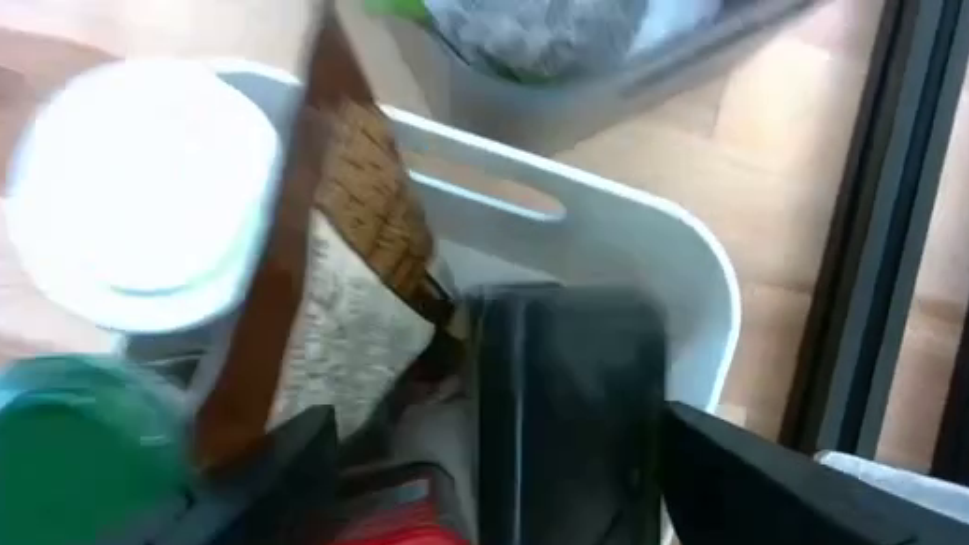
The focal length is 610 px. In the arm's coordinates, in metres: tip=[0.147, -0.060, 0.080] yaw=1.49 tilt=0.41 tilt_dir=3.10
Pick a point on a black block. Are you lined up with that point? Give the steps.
Black block: pixel (567, 450)
Going straight down, the gripper lands at: (510, 437)
Error right in the picture ≈ 0.009 m
Error up in the picture ≈ -0.001 m
Picture right, in the arm's axes = (cos(yaw), sin(yaw)) = (cos(1.49), sin(1.49)) = (0.081, 0.997)
Picture up, in the arm's axes = (-sin(yaw), cos(yaw)) = (-0.997, 0.081)
Move = error right × picture right + error up × picture up = 0.009 × (0.081, 0.997) + (-0.001) × (-0.997, 0.081) = (0.002, 0.009) m
Goal = tip + move = (0.147, -0.060) + (0.002, 0.009) = (0.149, -0.051) m
Length of the move = √(0.002² + 0.009²) = 0.009 m
Lined up (within 0.02 m)? 0.009 < 0.02, so yes
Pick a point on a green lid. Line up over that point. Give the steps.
Green lid: pixel (45, 471)
Going straight down, the gripper lands at: (510, 437)
Error right in the picture ≈ -0.073 m
Error up in the picture ≈ -0.003 m
Picture right, in the arm's axes = (cos(yaw), sin(yaw)) = (cos(1.49), sin(1.49)) = (0.081, 0.997)
Picture up, in the arm's axes = (-sin(yaw), cos(yaw)) = (-0.997, 0.081)
Move = error right × picture right + error up × picture up = -0.073 × (0.081, 0.997) + (-0.003) × (-0.997, 0.081) = (-0.003, -0.073) m
Goal = tip + move = (0.147, -0.060) + (-0.003, -0.073) = (0.144, -0.133) m
Length of the move = √((-0.003)² + (-0.073)²) = 0.073 m
Lined up before the move (within 0.02 m)? 0.073 ≥ 0.02, so no
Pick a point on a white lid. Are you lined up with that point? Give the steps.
White lid: pixel (139, 188)
Going straight down, the gripper lands at: (510, 437)
Error right in the picture ≈ -0.060 m
Error up in the picture ≈ 0.041 m
Picture right, in the arm's axes = (cos(yaw), sin(yaw)) = (cos(1.49), sin(1.49)) = (0.081, 0.997)
Picture up, in the arm's axes = (-sin(yaw), cos(yaw)) = (-0.997, 0.081)
Move = error right × picture right + error up × picture up = -0.060 × (0.081, 0.997) + 0.041 × (-0.997, 0.081) = (-0.046, -0.056) m
Goal = tip + move = (0.147, -0.060) + (-0.046, -0.056) = (0.101, -0.116) m
Length of the move = √((-0.046)² + (-0.056)²) = 0.072 m
Lined up (within 0.02 m)? 0.072 ≥ 0.02, so no
